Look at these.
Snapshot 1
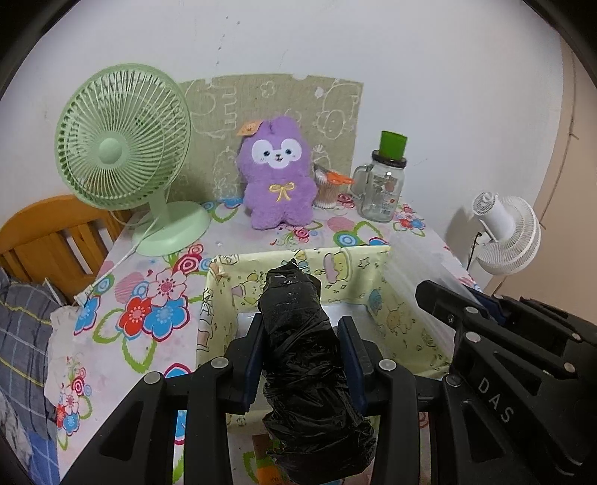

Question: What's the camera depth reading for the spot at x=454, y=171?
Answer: 55.6 cm

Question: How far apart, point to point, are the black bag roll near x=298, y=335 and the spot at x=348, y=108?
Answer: 49.2 cm

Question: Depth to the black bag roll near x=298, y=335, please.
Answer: 9.9 cm

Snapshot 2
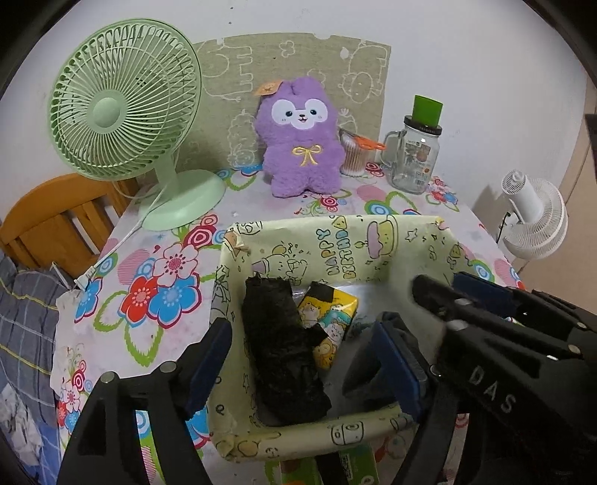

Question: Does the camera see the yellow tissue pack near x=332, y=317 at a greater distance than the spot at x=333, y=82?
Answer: No

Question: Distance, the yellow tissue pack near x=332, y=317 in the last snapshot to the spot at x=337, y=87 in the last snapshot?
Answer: 41.5 cm

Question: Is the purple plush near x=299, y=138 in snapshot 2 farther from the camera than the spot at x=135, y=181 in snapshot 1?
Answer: Yes

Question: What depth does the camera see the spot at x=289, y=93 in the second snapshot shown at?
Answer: 30.9 cm

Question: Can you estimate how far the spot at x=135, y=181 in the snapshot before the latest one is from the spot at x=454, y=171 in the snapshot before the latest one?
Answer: 78.7 cm

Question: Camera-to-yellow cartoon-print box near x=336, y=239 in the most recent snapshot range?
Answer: 18.8 cm

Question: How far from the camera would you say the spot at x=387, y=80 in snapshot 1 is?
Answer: 36.7 cm

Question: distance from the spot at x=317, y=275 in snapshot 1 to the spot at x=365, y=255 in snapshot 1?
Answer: 5.7 cm

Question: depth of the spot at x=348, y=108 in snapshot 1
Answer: 41.1 cm

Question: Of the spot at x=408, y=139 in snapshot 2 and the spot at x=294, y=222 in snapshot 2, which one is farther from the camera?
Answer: The spot at x=408, y=139 in snapshot 2

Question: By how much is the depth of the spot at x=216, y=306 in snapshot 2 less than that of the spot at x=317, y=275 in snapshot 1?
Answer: 12.1 cm

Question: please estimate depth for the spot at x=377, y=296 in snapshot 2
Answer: 23.0 cm

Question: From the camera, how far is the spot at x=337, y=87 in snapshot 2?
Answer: 34.5 cm

